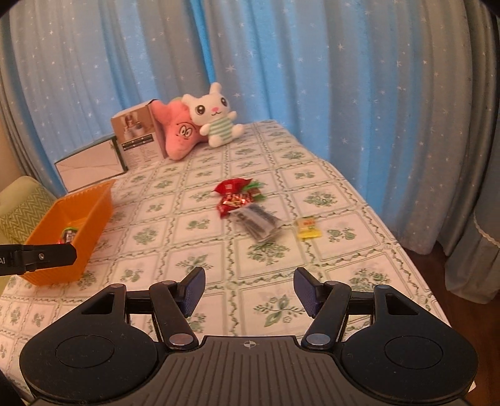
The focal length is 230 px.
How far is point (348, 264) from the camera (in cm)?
25.7
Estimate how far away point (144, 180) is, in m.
0.570
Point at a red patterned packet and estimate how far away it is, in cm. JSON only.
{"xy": [234, 201], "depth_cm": 37.8}
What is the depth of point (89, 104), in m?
0.826
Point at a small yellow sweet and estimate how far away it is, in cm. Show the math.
Location: (308, 228)
Edge pixels: (296, 229), (317, 226)
Apparent span = sqrt((317 - 296)^2 + (229 - 226)^2) = 21 px
Physical span ≈ 2.9 cm
Depth = focal length * physical span / apparent span = 230 * 2.9 / 21 = 31.8 cm
